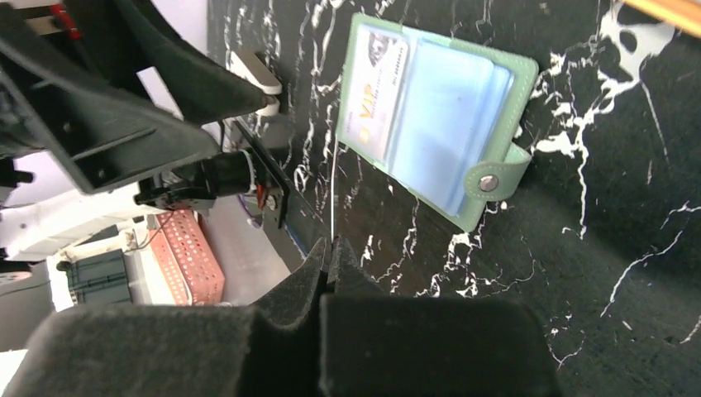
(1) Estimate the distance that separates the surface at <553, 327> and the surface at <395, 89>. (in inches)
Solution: 6.9
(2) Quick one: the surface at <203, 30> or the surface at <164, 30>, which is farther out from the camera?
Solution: surface at <203, 30>
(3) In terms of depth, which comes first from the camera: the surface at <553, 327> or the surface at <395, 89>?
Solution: surface at <553, 327>
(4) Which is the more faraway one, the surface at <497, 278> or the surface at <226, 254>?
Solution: surface at <226, 254>
